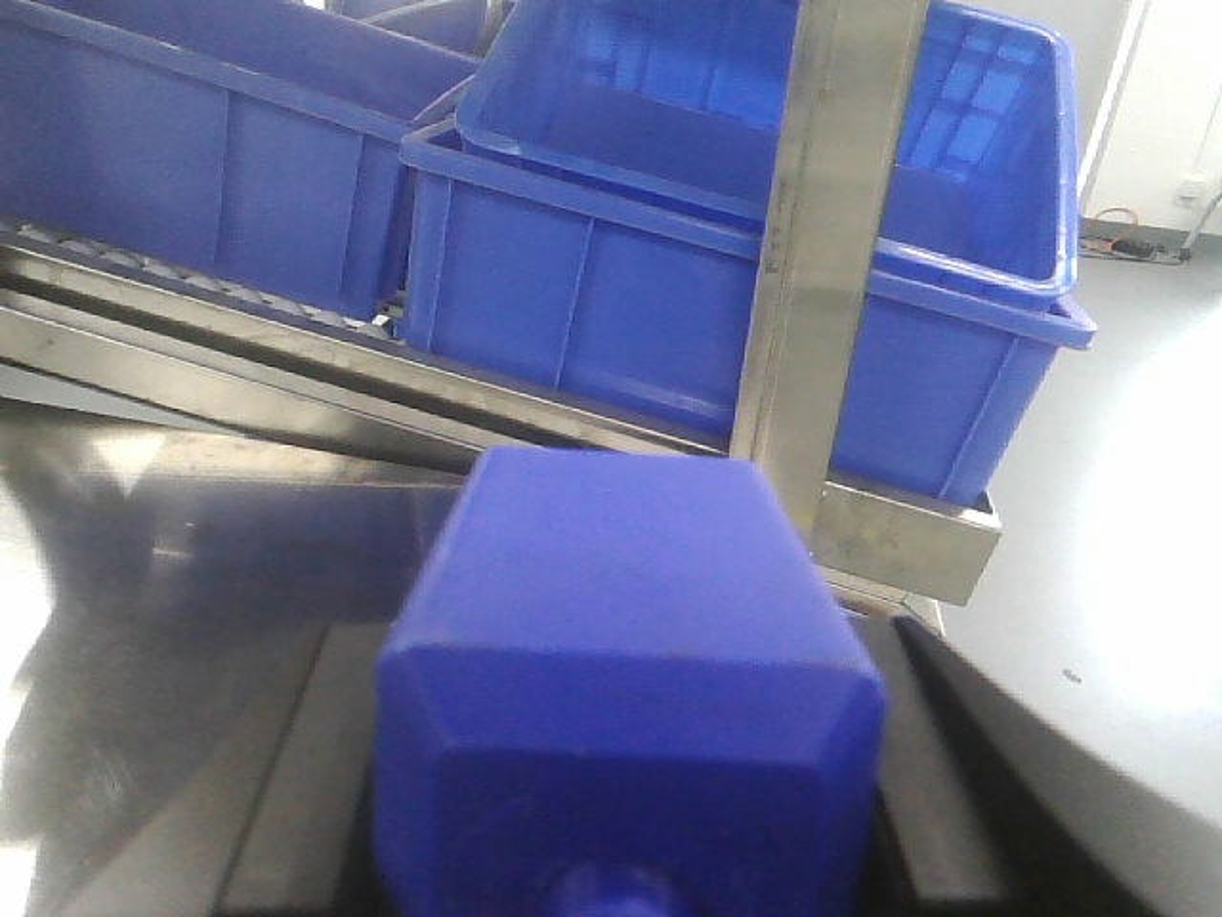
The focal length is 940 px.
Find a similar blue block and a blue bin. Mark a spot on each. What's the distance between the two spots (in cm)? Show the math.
Similar blue block: pixel (631, 688), depth ≈ 7.3 cm
Blue bin: pixel (218, 138), depth ≈ 70.5 cm
Gap in the image plane ≈ 37.3 cm
Depth gap = 70.5 − 7.3 = 63.2 cm
Distance = √(gap in the image plane² + depth gap²) = √(37.3² + 63.2²) = 73.4 cm
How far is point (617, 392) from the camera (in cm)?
69.0
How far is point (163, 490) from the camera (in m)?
0.597
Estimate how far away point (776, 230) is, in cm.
55.2
